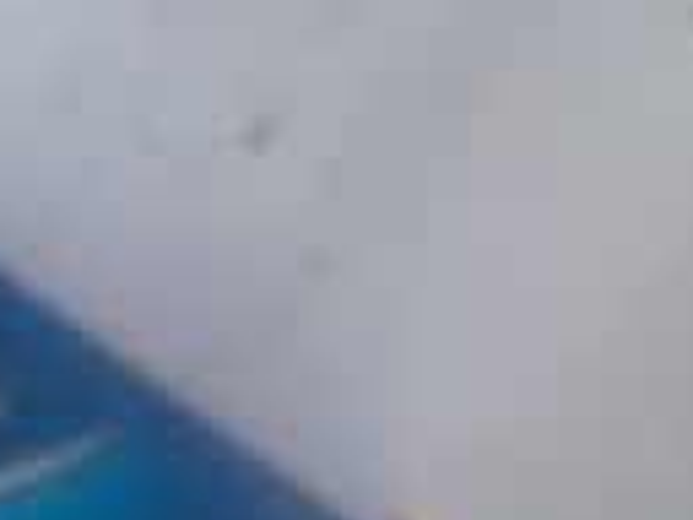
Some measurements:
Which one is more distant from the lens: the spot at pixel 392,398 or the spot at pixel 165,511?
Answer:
The spot at pixel 392,398
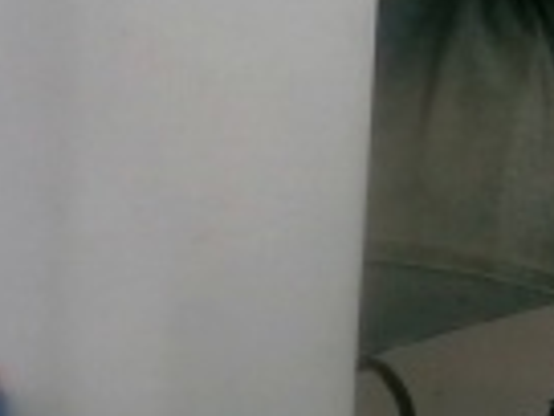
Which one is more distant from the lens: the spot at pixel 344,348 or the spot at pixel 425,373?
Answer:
The spot at pixel 425,373
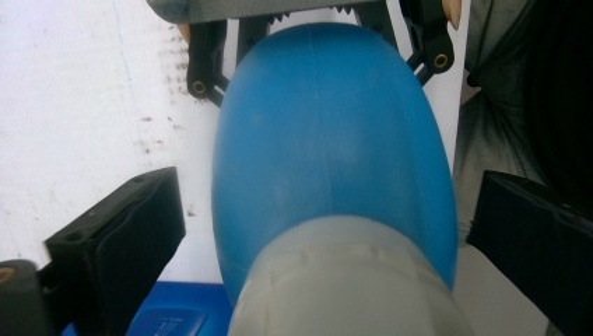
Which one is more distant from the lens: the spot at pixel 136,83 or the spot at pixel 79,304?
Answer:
The spot at pixel 136,83
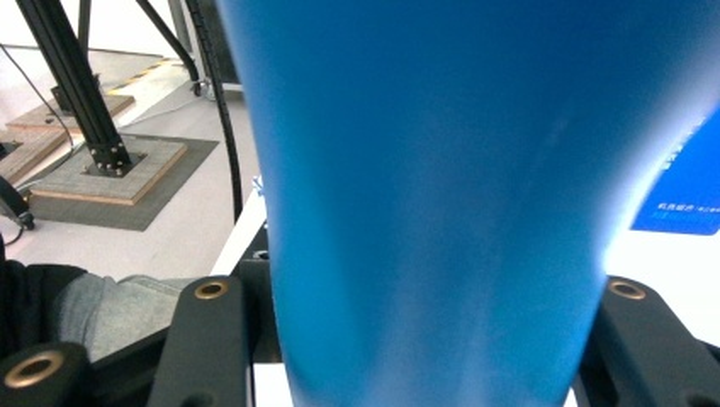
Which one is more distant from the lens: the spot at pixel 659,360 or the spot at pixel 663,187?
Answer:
The spot at pixel 663,187
